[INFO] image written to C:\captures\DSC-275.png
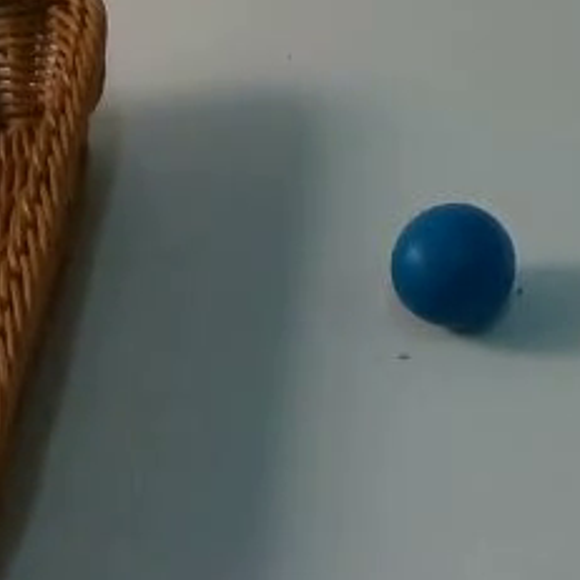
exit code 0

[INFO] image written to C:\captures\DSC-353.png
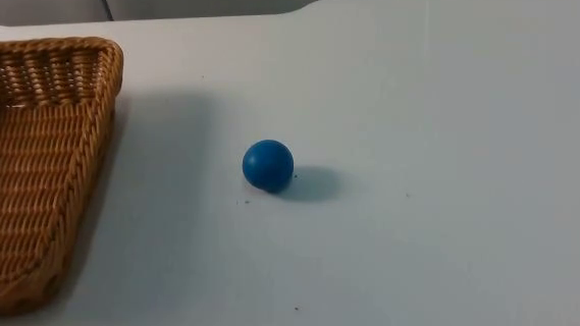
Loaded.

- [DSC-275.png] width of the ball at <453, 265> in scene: 4.4 cm
